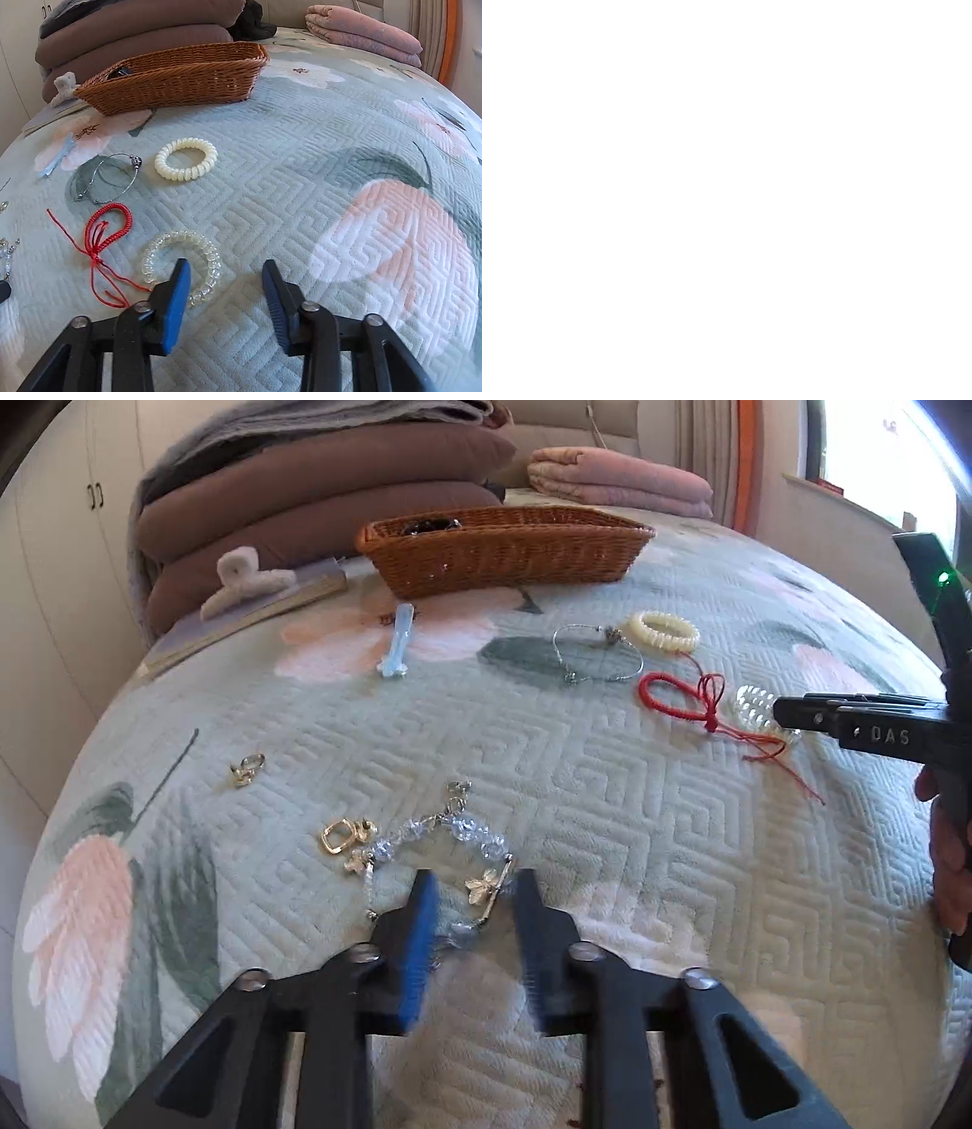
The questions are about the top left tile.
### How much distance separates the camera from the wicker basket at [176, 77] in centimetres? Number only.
23

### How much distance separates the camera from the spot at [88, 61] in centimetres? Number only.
41

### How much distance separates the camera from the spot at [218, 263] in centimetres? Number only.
13

